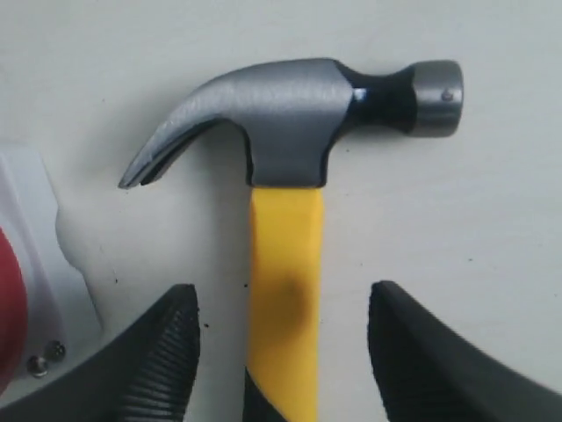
the spot at column 110, row 128 depth from viewpoint	16.9 cm
the spot at column 275, row 94 depth	13.2 cm
lens-to-spot at column 230, row 202 distance	16.5 cm
